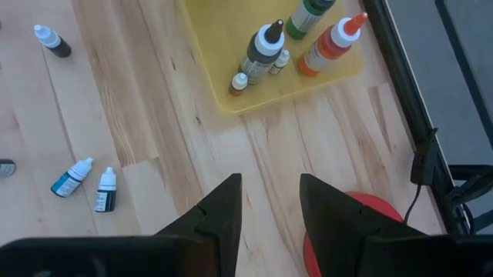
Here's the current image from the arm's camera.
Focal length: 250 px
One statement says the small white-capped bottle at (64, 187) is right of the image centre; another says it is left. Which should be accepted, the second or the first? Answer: the second
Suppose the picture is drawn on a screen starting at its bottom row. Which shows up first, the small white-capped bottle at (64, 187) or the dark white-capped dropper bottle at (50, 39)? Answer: the small white-capped bottle
